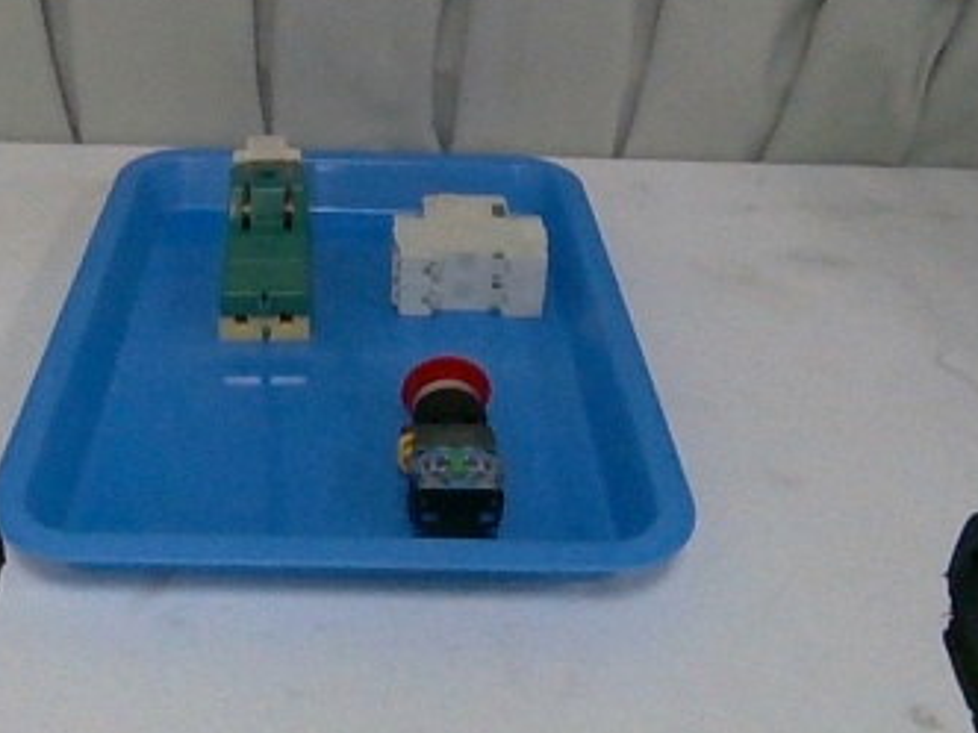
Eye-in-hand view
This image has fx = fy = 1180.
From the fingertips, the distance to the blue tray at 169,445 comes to 0.419 metres.
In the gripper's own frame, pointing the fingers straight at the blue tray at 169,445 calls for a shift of 0.086 metres left and 0.255 metres down.
